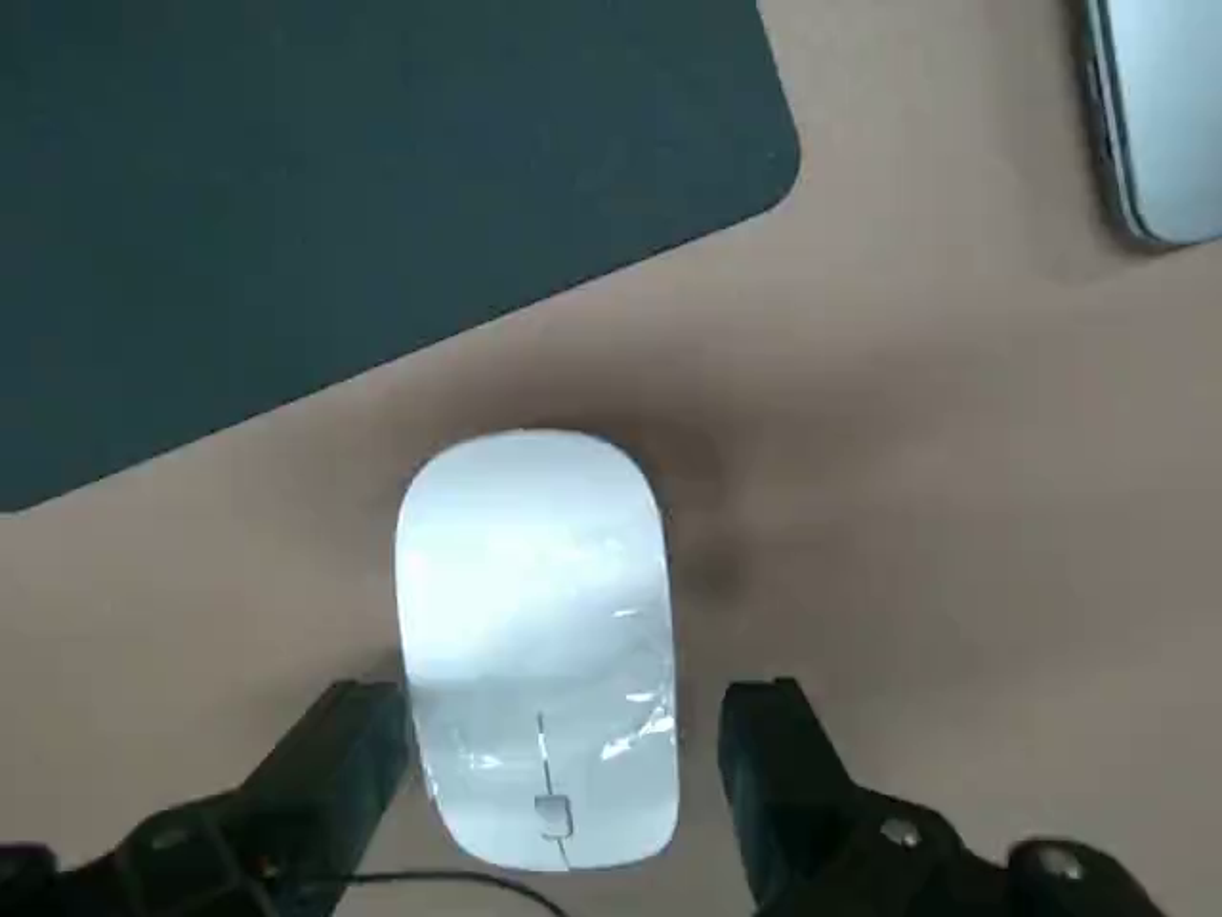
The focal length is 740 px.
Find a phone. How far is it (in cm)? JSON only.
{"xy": [1152, 58], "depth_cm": 13.3}
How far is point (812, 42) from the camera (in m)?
0.142
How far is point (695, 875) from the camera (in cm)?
19.3
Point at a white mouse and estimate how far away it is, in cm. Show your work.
Location: (531, 587)
Opposite edges: (406, 662), (672, 640)
Span in the image = sqrt((672 - 406)^2 + (662 - 640)^2) = 267 px
Real span: about 5.7 cm
Depth = focal length * real span / span in the image = 740 * 5.7 / 267 = 15.8 cm
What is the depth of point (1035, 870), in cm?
8.5
